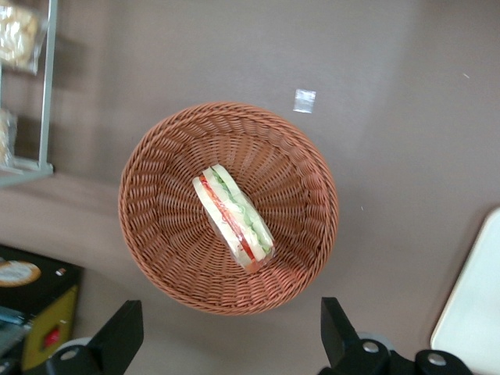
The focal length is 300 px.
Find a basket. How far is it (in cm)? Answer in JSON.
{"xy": [156, 234], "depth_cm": 45.2}
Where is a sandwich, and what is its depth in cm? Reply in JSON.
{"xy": [233, 217], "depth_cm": 36.3}
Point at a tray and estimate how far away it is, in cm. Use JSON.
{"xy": [472, 313], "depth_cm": 46.8}
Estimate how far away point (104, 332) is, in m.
0.115
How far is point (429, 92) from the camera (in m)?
0.409
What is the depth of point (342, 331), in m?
0.115
